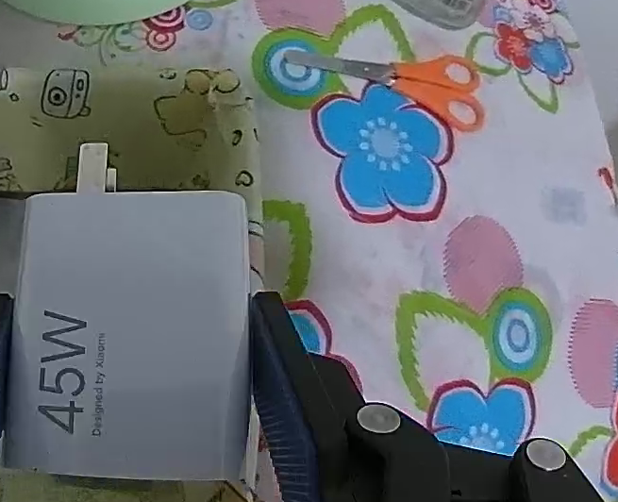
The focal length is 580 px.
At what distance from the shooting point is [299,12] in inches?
13.10

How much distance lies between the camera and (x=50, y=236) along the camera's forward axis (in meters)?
0.102

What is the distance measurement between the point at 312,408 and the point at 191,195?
0.159 feet

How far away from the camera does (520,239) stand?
12.61 inches

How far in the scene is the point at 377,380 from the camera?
274mm

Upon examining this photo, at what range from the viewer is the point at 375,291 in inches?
11.33

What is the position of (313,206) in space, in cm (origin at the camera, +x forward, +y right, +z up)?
(29.3, 0.2, 2.2)

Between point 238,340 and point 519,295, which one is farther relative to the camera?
point 519,295

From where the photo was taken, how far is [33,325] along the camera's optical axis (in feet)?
0.316

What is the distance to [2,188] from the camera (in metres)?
0.229

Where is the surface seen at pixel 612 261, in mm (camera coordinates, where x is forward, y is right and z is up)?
(336, 197, -14)

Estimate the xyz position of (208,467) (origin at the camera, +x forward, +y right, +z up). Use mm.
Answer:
(99, -16, -39)

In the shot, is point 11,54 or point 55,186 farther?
point 11,54

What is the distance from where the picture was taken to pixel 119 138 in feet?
0.674

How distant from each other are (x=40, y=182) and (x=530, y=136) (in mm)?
287

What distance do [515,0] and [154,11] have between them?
0.269 metres

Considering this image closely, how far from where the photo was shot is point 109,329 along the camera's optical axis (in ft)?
0.325

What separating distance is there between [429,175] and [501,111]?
0.253ft

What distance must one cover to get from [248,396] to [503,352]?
225 millimetres

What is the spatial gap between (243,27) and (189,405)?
0.269 m

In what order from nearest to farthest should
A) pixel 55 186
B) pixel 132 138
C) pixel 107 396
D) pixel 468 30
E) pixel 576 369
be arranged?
pixel 107 396
pixel 132 138
pixel 55 186
pixel 576 369
pixel 468 30

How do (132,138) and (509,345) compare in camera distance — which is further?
(509,345)

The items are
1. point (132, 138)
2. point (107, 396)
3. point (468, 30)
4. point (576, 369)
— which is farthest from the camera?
point (468, 30)
